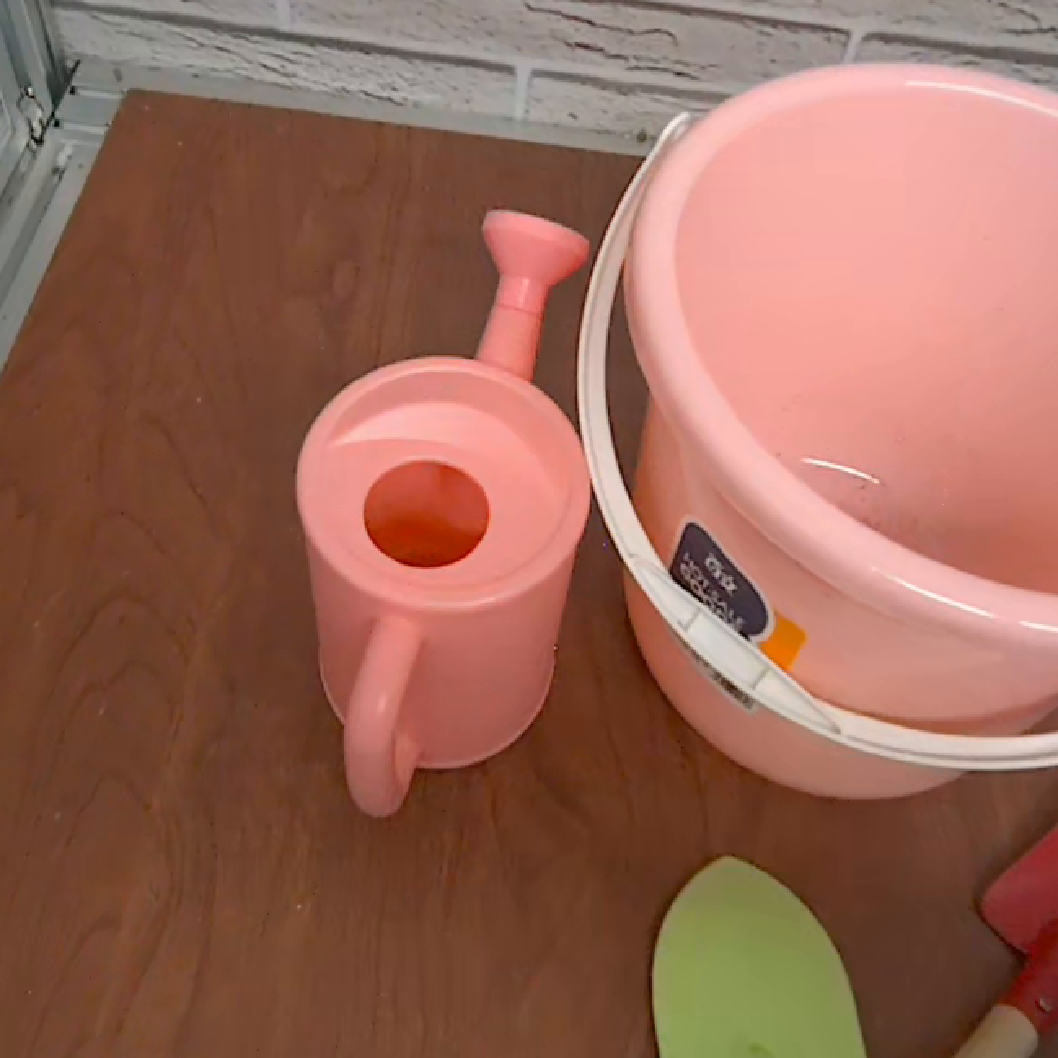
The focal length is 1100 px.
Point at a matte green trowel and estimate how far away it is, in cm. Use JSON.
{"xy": [752, 1000], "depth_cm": 38.9}
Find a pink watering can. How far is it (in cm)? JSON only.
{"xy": [447, 491], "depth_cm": 37.0}
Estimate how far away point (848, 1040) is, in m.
0.39
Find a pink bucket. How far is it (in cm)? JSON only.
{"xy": [1001, 450], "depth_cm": 44.2}
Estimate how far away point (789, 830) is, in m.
0.42
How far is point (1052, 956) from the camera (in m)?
0.40
